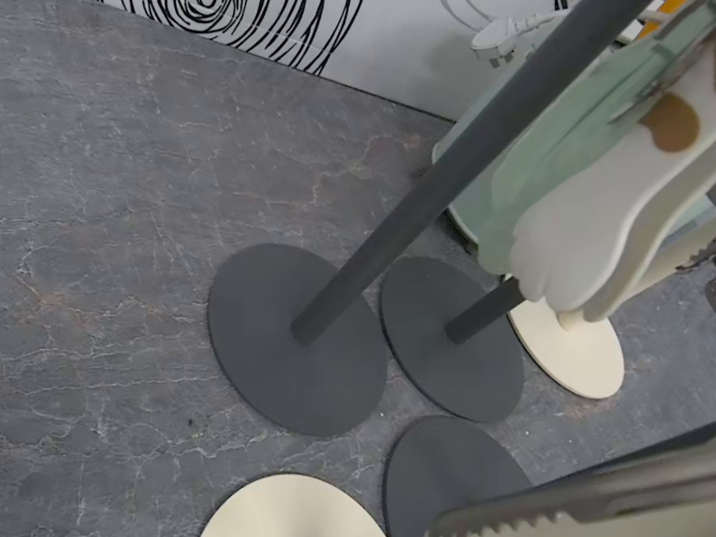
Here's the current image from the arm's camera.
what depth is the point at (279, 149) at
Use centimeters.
The point at (279, 149) sits about 47.9 centimeters away.

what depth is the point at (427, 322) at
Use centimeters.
The point at (427, 322) sits about 46.4 centimeters away.

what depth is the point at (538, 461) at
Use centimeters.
The point at (538, 461) sits about 45.4 centimeters away.

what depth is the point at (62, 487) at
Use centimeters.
The point at (62, 487) sits about 24.7 centimeters away.

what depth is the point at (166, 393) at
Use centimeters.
The point at (166, 393) sits about 30.5 centimeters away.

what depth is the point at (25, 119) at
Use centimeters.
The point at (25, 119) sits about 34.7 centimeters away.

